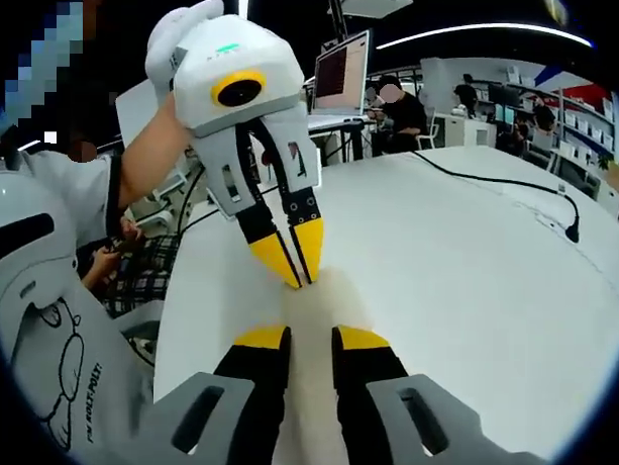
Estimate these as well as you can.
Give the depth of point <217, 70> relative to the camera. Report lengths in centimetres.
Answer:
6.7 centimetres.
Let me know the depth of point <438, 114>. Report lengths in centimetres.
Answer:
257.8 centimetres.
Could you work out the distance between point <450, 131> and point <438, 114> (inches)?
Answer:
16.7 inches.
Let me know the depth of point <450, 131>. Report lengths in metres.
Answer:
2.412 metres.
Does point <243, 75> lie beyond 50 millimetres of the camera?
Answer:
Yes.
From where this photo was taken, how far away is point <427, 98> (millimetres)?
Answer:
3729 millimetres.
